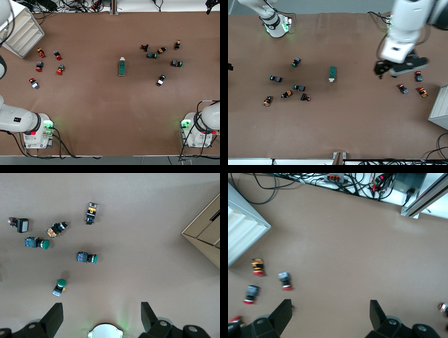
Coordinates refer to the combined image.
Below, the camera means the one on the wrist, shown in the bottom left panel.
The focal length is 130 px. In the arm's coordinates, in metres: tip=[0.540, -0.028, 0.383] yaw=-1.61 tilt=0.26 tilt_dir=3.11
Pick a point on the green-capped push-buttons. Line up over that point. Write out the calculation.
Green-capped push-buttons: at (87, 258)
Spot straight below the gripper: (106, 234)
Gap right in the picture ≈ -0.079 m
Gap up in the picture ≈ -0.089 m
Picture right, in the arm's axes = (cos(yaw), sin(yaw)) = (cos(-1.61), sin(-1.61)) = (-0.039, -0.999)
Picture up, in the arm's axes = (-sin(yaw), cos(yaw)) = (0.999, -0.039)
Move = gap right × picture right + gap up × picture up = -0.079 × (-0.039, -0.999) + (-0.089) × (0.999, -0.039) = (-0.086, 0.082) m
Target = tip + move = (0.540, -0.028) + (-0.086, 0.082) = (0.454, 0.054) m
Length of the move = √((-0.086)² + 0.082²) = 0.119 m
Lined up before moving (within 0.02 m)? 0.119 ≥ 0.02, so no
